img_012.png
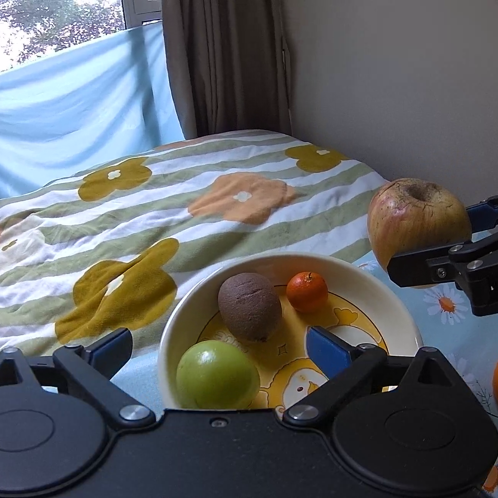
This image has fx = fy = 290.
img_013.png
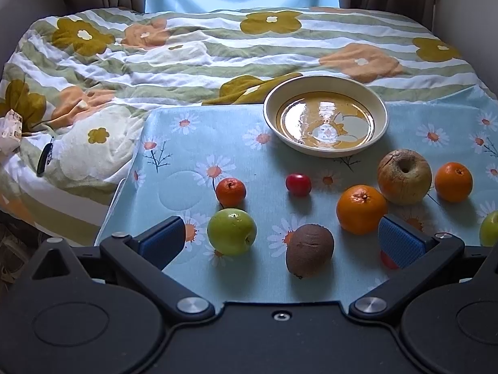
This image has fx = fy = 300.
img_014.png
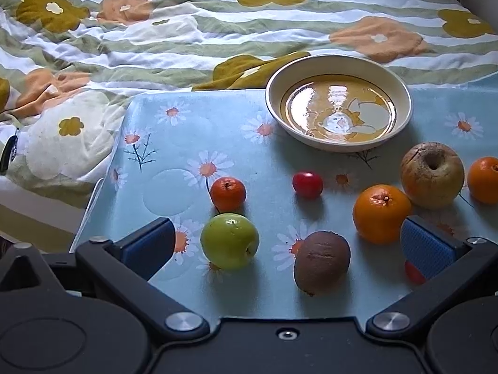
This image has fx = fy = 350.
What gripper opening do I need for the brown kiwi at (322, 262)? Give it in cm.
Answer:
Around 4.9 cm, I'd say.
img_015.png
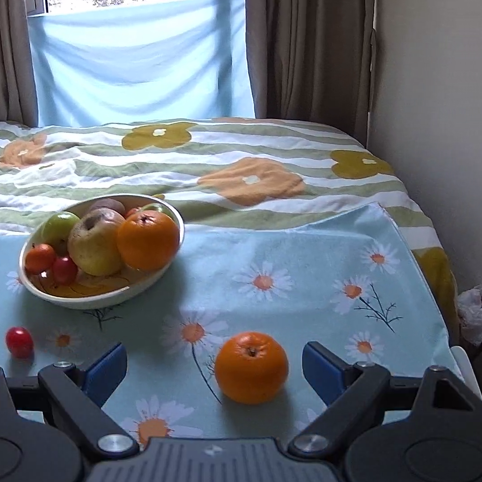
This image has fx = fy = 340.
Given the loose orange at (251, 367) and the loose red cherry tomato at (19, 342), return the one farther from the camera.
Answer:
It's the loose red cherry tomato.
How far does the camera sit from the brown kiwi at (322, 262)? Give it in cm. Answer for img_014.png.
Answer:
I'd estimate 29.6 cm.
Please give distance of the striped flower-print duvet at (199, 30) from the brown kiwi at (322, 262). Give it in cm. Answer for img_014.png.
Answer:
Somewhere around 93.1 cm.
